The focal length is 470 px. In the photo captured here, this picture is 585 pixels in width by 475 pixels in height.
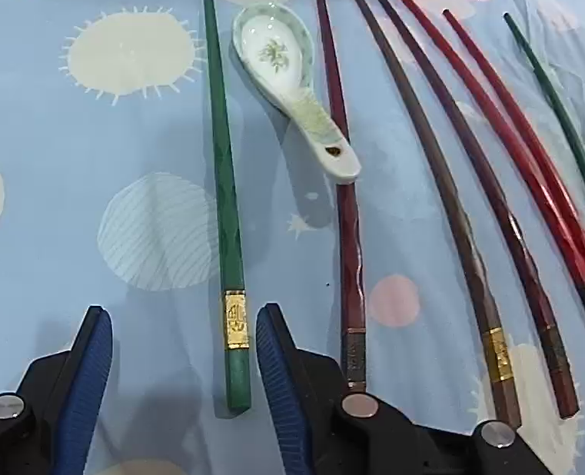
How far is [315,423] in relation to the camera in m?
0.082

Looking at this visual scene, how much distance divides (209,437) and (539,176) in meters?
0.188

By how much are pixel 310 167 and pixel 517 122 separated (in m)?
0.123

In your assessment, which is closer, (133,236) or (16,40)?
(133,236)

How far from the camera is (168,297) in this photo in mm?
153

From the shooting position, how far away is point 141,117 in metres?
0.183

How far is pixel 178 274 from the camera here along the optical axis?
158 mm

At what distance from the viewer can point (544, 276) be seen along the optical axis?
0.189 meters

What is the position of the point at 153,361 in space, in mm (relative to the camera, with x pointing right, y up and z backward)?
(-43, -40, -143)

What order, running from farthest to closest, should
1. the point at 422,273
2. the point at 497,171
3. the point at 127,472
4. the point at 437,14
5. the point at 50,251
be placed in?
the point at 437,14
the point at 497,171
the point at 422,273
the point at 50,251
the point at 127,472

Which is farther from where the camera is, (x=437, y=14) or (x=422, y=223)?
(x=437, y=14)

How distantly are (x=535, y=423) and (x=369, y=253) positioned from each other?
0.323ft

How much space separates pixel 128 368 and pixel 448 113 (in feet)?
0.590

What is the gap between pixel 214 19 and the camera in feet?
0.713

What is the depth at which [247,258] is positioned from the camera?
6.52 inches

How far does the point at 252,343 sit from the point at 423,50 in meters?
0.180

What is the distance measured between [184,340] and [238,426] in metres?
0.033

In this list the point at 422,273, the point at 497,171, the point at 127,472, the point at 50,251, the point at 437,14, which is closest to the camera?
the point at 127,472

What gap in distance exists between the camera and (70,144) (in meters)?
0.170

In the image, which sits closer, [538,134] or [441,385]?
[441,385]

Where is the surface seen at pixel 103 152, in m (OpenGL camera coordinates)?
(-0.073, 0.033, -0.172)

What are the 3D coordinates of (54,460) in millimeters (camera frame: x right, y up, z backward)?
(-37, -39, -66)

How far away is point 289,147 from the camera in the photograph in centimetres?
19.0
